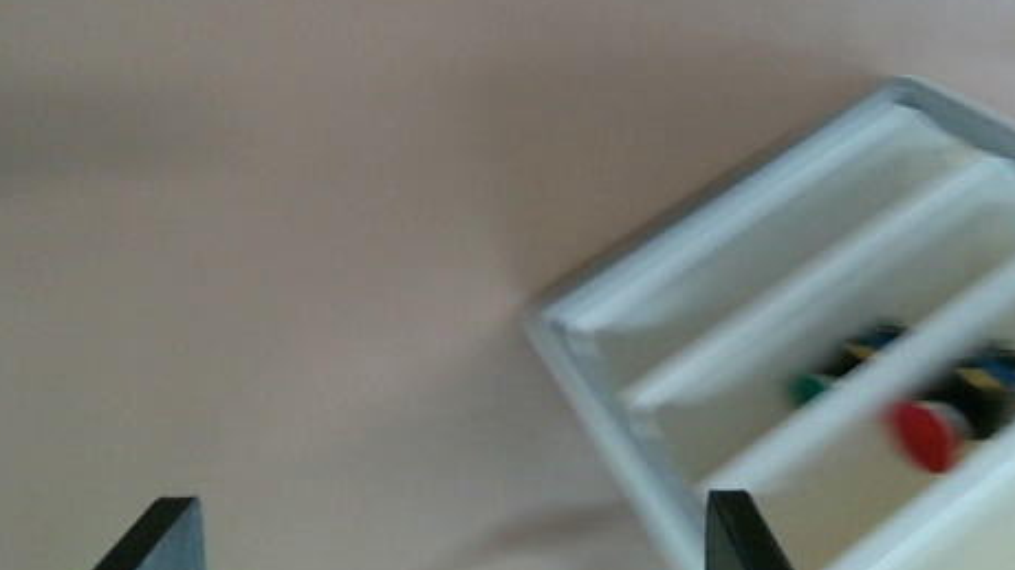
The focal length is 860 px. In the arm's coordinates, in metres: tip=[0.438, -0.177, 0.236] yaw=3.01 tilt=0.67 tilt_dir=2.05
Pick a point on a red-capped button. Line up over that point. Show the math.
Red-capped button: pixel (932, 430)
Where the gripper would land: (233, 25)
Error right in the picture: about 0.262 m
Error up in the picture: about -0.192 m
Picture right, in the arm's axes = (cos(yaw), sin(yaw)) = (cos(3.01), sin(3.01)) = (-0.991, 0.131)
Picture up, in the arm's axes = (-sin(yaw), cos(yaw)) = (-0.131, -0.991)
Move = error right * picture right + error up * picture up = 0.262 * (-0.991, 0.131) + (-0.192) * (-0.131, -0.991) = (-0.234, 0.225) m
New position = tip + move = (0.438, -0.177) + (-0.234, 0.225) = (0.204, 0.048) m
Distance to move = sqrt((-0.234)^2 + 0.225^2) = 0.325 m
Already lined up (within 0.02 m)? 0.325 >= 0.02, so no
